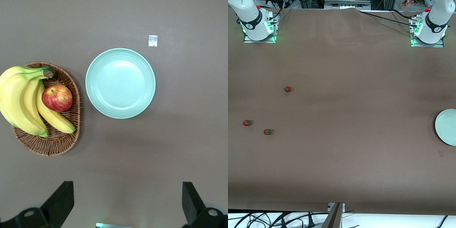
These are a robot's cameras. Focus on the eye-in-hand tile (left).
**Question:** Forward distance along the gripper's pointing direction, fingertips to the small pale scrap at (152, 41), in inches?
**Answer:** The approach-axis offset between the TCP and the small pale scrap at (152, 41) is 14.6 inches.

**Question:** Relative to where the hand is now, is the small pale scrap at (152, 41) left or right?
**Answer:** To line up with the small pale scrap at (152, 41), the gripper must shift right.

